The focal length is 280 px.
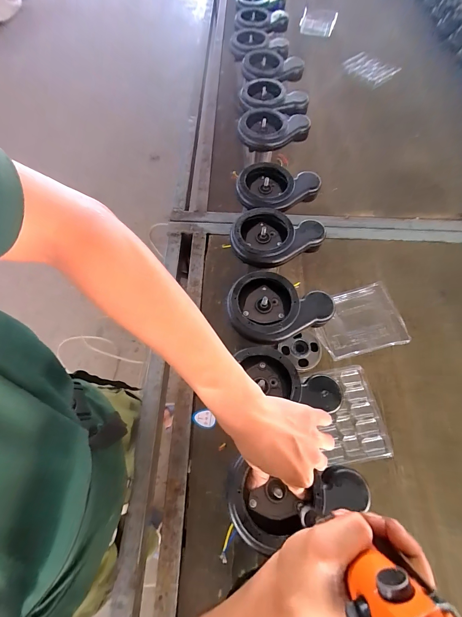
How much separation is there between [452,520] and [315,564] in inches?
18.29

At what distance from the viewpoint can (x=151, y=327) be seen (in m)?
0.269

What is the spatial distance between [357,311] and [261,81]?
0.618 m

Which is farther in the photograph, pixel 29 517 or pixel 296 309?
pixel 296 309

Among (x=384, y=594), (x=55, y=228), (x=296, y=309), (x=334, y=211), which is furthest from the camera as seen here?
(x=334, y=211)

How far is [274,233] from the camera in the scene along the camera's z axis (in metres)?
0.534

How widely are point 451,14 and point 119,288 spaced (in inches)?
84.19

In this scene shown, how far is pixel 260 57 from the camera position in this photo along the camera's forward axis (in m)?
0.795

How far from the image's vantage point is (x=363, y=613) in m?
0.170

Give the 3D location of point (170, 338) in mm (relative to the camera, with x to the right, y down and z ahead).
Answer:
(-59, 29, 276)

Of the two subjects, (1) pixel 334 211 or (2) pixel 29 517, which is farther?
(1) pixel 334 211

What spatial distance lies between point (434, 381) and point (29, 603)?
2.312 feet

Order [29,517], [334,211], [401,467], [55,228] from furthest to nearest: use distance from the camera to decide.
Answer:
[334,211], [401,467], [29,517], [55,228]

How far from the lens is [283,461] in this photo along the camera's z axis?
0.946ft

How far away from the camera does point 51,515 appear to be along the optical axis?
0.284 meters

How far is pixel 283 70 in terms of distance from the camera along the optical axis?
77.3 cm

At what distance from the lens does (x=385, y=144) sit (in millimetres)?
1182

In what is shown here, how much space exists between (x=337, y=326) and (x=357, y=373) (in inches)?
4.34

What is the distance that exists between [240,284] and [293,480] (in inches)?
11.23

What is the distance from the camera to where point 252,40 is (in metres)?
0.864

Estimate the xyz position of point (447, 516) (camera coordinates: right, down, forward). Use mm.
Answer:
(372, 357, 487)

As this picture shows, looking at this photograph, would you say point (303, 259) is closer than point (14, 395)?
No

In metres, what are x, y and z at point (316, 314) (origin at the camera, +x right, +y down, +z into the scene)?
(0.136, 0.010, 0.448)
